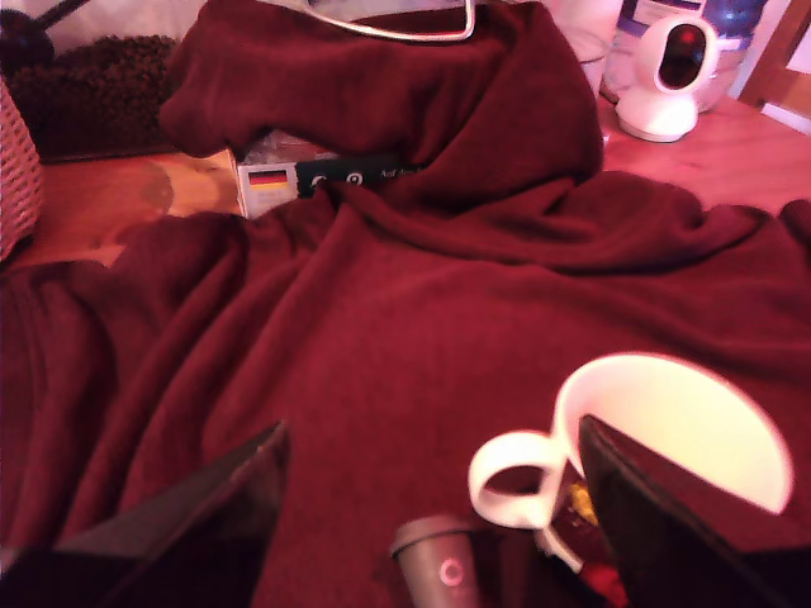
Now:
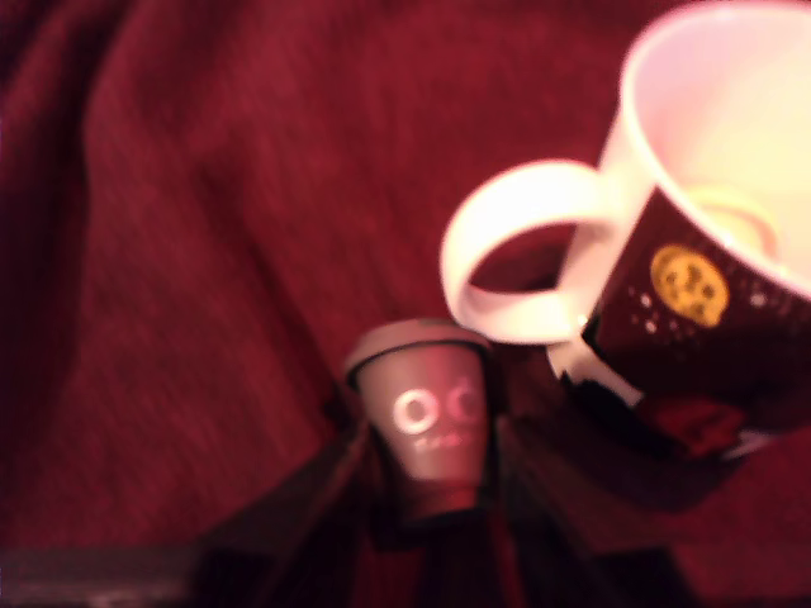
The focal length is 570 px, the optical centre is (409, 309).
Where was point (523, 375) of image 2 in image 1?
[519, 547]
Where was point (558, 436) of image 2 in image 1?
[537, 590]
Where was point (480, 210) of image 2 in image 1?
[489, 454]
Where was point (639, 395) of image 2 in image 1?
[579, 566]
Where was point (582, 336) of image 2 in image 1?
[549, 526]
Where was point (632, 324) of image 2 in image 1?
[567, 522]
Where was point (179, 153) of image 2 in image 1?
[316, 386]
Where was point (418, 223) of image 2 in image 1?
[458, 441]
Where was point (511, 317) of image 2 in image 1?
[510, 510]
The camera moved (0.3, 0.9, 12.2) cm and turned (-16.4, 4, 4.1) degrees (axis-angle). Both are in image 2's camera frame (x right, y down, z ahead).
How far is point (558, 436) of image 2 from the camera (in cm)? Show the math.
Same point in image 1: (537, 590)
Lens distortion: small
Without the rotation = (537, 590) rotated by (16.4, -4, -4.1) degrees = (499, 398)
Disparity in x = 499 - 558 = -59 px
Pixels from centre = 499 - 409 = 90 px
Depth = (focal length * move right - pixels from centre * move ahead) / disparity = (570 * 0.3 - 90 * 12.2) / (-59) = (171 - 1098) / (-59) = -927 / (-59) = 15.7 cm
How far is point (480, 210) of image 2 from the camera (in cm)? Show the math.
Same point in image 1: (489, 454)
Lens distortion: small
Without the rotation = (489, 454) rotated by (16.4, -4, -4.1) degrees = (451, 283)
Disparity in y = 283 - 210 = 73 px
Pixels from centre = 283 - 309 = -26 px
Depth = (focal length * move down - pixels from centre * move ahead) / disparity = (570 * 0.9 - (-26) * 12.2) / 73 = (513 - (-317.2)) / 73 = 830.2 / 73 = 11.4 cm
